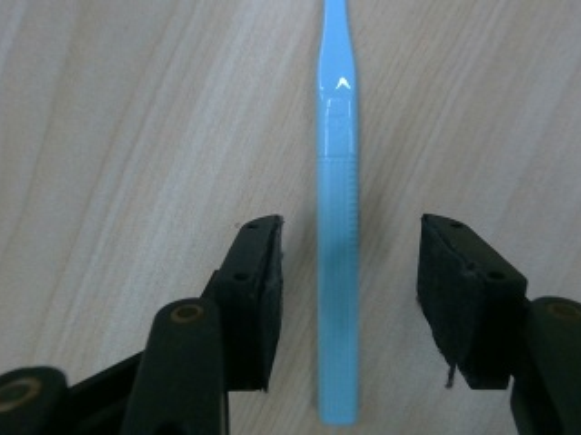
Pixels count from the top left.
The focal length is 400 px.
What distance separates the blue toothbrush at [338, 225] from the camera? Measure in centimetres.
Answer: about 12.6 cm
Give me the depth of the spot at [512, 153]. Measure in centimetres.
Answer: about 12.4 cm
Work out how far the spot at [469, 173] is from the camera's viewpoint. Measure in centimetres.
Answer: about 12.6 cm
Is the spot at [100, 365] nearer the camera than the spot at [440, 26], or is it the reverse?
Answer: the spot at [440, 26]
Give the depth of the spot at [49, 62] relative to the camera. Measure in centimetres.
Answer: about 13.3 cm
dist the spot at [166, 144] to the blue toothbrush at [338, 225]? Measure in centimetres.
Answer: about 6.3 cm
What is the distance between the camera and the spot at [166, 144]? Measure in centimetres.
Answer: about 13.3 cm
